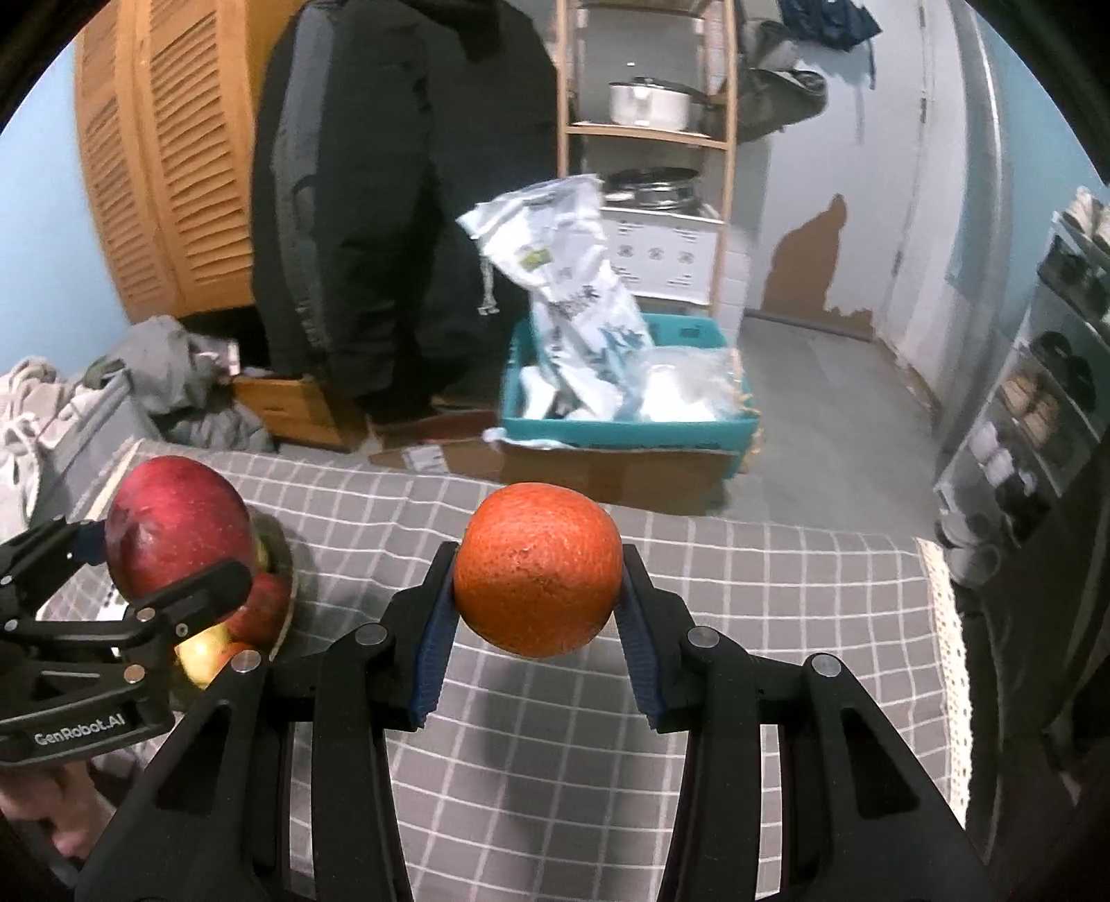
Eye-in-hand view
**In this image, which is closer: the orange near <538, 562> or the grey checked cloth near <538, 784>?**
the orange

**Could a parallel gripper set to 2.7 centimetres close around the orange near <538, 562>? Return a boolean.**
false

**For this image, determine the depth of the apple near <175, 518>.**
about 10.7 centimetres

